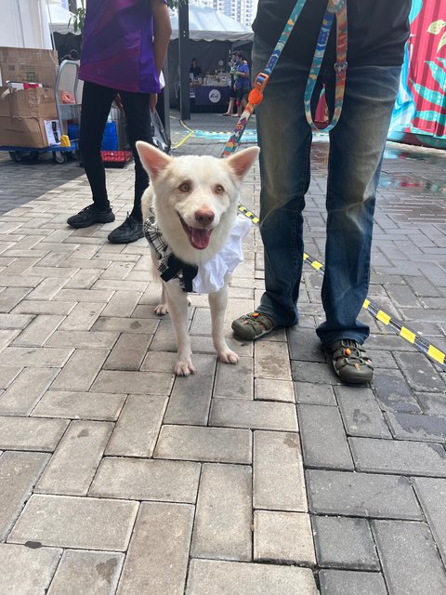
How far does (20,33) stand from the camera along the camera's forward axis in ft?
31.3

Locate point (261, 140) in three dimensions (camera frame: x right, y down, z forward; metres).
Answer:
(0.21, -0.86, 2.48)

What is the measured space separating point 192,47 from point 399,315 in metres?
23.2

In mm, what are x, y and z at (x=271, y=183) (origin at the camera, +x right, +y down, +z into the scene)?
(270, -629, 2502)

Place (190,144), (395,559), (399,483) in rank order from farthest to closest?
(190,144) → (399,483) → (395,559)

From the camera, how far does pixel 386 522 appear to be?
1.52 metres

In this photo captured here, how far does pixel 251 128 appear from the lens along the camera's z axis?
13.9 metres

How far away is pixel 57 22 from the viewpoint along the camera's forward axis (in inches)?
683

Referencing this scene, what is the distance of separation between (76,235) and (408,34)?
3.24 m

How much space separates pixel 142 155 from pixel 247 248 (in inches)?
84.9

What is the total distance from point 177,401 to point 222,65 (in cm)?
2355

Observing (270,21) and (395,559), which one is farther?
(270,21)

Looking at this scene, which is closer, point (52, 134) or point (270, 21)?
point (270, 21)

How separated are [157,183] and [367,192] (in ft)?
3.46

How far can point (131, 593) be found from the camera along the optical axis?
4.21ft

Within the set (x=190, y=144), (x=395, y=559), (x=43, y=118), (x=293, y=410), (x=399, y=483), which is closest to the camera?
(x=395, y=559)

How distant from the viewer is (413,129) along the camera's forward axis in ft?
36.6

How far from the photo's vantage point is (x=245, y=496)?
161cm

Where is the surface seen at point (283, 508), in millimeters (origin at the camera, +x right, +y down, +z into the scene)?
(211, 729, 1568)

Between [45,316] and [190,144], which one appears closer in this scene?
[45,316]

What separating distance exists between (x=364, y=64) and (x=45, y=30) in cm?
1058

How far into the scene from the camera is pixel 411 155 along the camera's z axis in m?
10.2

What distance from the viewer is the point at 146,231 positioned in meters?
2.42
